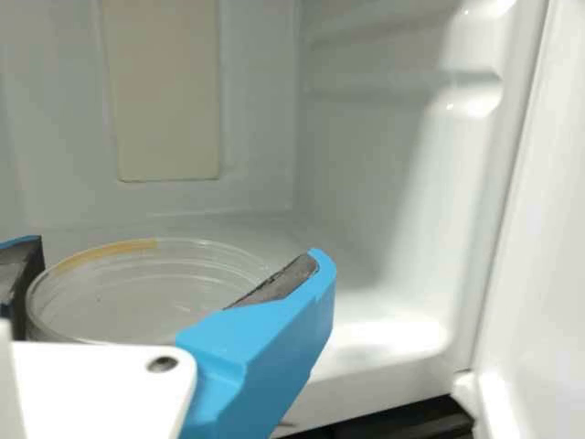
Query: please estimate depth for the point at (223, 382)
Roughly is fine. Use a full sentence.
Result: The photo places the point at (223, 382) at a depth of 67 millimeters.
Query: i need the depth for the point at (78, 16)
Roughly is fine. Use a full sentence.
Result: The point at (78, 16) sits 357 millimeters from the camera.
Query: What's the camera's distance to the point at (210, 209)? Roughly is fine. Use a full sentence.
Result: In camera coordinates, the point at (210, 209) has a depth of 440 millimeters.
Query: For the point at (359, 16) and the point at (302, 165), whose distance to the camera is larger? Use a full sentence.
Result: Of the point at (359, 16) and the point at (302, 165), the camera is farther from the point at (302, 165).
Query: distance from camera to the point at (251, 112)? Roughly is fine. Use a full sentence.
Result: The point at (251, 112) is at a depth of 418 millimeters.
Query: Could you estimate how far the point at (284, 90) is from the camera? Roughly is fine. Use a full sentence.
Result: The z-distance from the camera to the point at (284, 90) is 420 millimeters.
